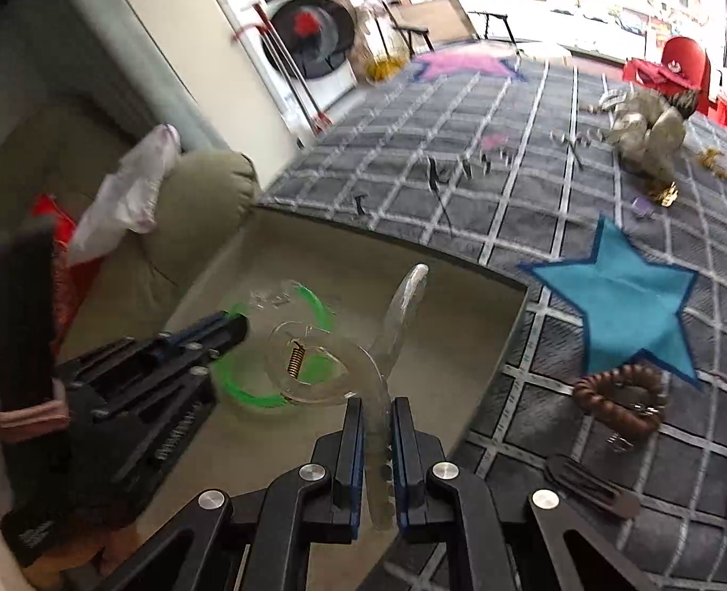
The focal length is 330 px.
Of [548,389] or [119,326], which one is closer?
[548,389]

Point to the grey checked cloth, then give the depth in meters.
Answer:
[551, 200], 0.200 meters

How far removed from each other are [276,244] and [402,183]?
11.0cm

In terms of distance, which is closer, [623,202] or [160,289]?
[623,202]

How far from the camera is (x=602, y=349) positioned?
139 millimetres

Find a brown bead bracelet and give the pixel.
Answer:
[621,394]

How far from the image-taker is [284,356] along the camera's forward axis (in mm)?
152

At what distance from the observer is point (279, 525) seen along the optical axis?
5.4 centimetres

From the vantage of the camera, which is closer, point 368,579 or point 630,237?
point 368,579

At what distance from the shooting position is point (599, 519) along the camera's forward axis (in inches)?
3.77

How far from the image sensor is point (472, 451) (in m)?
0.137

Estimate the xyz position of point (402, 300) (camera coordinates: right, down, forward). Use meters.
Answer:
(0.016, 0.002, 0.135)

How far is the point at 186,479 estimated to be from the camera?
168 millimetres

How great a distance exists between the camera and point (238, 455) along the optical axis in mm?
168

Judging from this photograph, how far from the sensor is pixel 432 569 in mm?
111

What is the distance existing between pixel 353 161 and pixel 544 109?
211mm

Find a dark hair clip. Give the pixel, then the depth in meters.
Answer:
(592, 485), 0.106 meters

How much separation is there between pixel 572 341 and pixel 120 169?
90.8cm

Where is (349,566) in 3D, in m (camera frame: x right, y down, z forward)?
(-0.008, 0.132, 0.120)

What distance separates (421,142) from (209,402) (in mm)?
268
